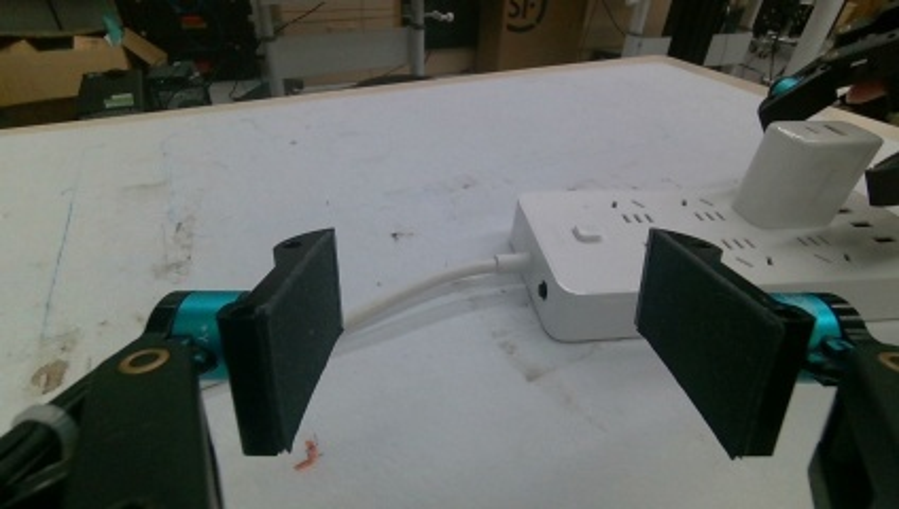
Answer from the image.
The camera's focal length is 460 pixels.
- I'm about to grab the white charger. How wide is it?
(1) 8.7 cm
(2) 2.9 cm
(3) 5.1 cm
- 3
- The white power strip at <579, 227> and the white charger at <813, 158>: distance?
(1) 45.1 cm
(2) 5.7 cm
(3) 22.7 cm
(4) 11.4 cm
- 4
- Tell me the distance from the viewpoint to the white charger.
(1) 21.7 cm
(2) 12.4 cm
(3) 38.2 cm
(4) 7.0 cm
- 1
